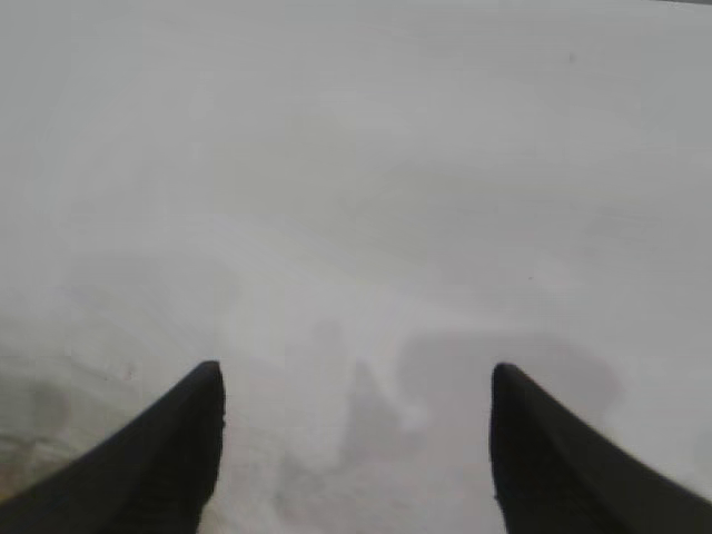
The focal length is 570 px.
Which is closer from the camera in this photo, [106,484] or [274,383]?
[106,484]

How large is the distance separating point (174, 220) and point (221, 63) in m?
0.095

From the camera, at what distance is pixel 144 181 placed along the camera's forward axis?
0.305 meters

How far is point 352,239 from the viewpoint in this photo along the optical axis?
10.47 inches

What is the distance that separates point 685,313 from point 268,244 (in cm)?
18.0

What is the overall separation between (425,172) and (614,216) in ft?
0.275

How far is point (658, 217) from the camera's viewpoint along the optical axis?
0.237 metres

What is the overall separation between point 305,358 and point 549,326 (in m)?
0.104

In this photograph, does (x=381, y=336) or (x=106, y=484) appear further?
(x=381, y=336)

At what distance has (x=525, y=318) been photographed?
23.6 centimetres

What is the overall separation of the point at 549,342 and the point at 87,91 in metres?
0.289

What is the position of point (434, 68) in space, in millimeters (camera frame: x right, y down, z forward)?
(37, -93, 286)

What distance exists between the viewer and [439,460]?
0.226 meters

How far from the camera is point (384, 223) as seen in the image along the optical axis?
0.870ft

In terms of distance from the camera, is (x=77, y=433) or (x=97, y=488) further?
(x=77, y=433)

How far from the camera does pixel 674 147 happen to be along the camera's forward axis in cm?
24.5

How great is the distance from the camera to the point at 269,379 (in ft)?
0.830

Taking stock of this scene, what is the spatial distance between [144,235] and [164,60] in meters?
0.108

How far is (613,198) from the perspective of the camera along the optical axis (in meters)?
0.244

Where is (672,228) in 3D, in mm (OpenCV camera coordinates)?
(127, -11, 234)

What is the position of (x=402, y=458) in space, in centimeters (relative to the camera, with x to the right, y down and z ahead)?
(1.7, 8.2, 22.9)
